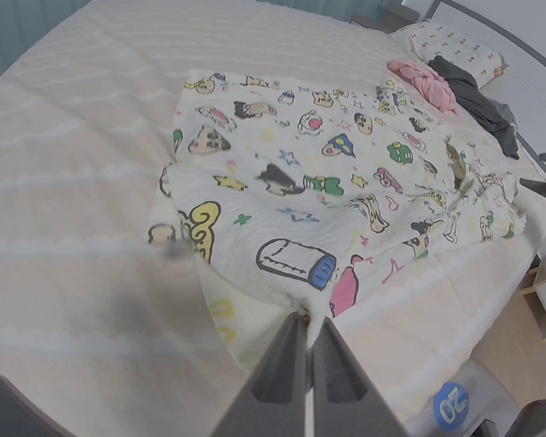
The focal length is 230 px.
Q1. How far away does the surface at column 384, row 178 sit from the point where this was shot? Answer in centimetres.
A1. 26.8

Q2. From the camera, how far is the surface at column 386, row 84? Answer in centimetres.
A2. 41.1

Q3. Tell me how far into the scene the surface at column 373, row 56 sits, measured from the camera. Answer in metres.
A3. 0.636

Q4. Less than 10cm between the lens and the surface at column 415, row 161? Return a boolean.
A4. False

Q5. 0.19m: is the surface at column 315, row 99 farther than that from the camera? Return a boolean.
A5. True

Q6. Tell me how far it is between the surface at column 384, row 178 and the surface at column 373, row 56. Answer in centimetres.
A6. 67.7

